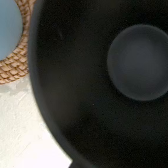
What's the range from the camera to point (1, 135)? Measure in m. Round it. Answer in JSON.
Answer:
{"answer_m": 0.20}
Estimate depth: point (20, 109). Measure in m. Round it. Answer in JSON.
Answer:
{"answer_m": 0.19}
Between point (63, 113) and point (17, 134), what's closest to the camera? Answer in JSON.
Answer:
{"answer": "point (63, 113)"}
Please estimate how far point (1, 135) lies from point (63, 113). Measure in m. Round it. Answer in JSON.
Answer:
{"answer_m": 0.14}
